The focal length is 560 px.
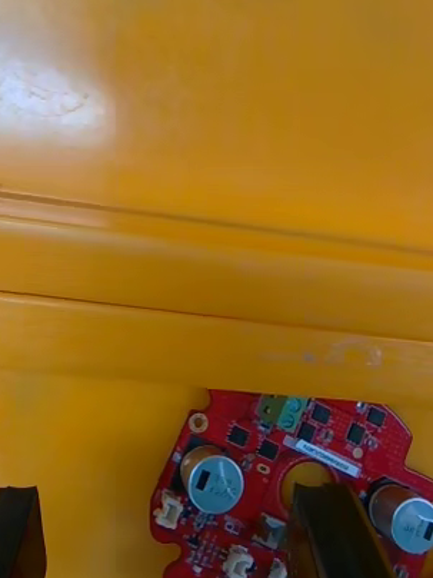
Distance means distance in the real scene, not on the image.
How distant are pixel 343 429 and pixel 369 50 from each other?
0.408ft

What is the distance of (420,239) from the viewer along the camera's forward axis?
0.192 meters

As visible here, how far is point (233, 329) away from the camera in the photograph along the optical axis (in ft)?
0.388

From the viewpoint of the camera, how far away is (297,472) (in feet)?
0.625

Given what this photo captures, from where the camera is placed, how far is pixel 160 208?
176mm

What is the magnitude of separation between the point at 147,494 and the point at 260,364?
0.089 m

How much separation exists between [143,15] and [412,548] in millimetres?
182

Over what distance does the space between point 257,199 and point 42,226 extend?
87 millimetres

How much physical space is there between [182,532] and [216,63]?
5.76 inches

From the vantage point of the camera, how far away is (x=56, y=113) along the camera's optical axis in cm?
16.7

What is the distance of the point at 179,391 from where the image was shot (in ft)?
0.604

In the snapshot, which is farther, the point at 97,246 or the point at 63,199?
the point at 63,199

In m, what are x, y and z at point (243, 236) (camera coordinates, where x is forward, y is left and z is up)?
(0.177, -0.008, 0.016)

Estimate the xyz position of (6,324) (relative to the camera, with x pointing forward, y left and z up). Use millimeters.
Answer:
(111, 42, -7)

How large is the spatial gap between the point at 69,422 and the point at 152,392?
2.8 centimetres

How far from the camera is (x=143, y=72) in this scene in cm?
17.0

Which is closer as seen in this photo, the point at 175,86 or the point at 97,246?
the point at 97,246

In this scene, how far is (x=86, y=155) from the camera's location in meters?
0.170

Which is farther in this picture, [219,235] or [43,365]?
[219,235]

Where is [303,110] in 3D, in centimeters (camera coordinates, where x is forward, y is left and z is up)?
(18.0, -2.8, 5.8)

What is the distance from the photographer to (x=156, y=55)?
0.170m
